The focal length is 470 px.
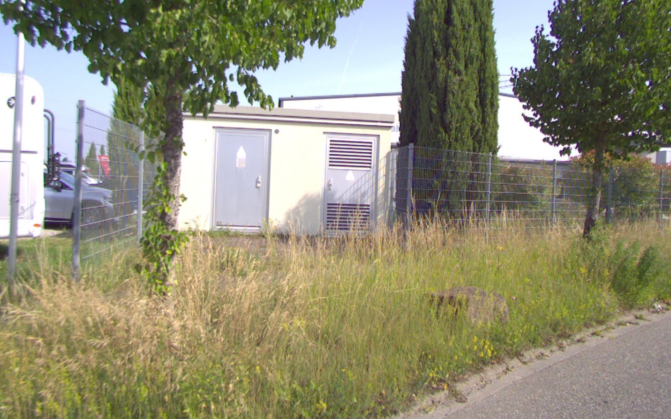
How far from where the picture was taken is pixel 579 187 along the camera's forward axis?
15202mm

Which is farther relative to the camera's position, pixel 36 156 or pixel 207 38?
pixel 36 156

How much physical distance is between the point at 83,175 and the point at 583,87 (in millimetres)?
7071

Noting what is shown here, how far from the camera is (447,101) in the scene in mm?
10531

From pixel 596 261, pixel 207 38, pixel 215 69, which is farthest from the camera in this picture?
pixel 596 261

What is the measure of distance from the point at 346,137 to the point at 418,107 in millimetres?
2306

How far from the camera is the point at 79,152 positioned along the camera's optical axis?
5.28 m

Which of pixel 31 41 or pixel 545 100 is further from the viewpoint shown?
pixel 545 100

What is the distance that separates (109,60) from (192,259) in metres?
4.55

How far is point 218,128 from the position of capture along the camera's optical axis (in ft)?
32.7

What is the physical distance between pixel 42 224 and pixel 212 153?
354 cm

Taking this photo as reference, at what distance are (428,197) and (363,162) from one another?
1694mm

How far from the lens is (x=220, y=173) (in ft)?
32.9

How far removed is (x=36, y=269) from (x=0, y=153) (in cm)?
202

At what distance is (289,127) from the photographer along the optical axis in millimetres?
10144

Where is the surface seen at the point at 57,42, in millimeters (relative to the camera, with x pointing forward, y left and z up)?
(3385, 2109, 1217)

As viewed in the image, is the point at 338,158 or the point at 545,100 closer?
the point at 545,100

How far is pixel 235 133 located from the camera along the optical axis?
9.99 m

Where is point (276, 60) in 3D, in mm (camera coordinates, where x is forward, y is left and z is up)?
(2665, 345, 840)

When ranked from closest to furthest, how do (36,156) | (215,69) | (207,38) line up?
(207,38), (215,69), (36,156)

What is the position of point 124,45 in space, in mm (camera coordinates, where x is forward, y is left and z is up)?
(2709, 1271, 950)

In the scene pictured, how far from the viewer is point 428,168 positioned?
35.2ft

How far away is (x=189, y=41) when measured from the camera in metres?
2.35
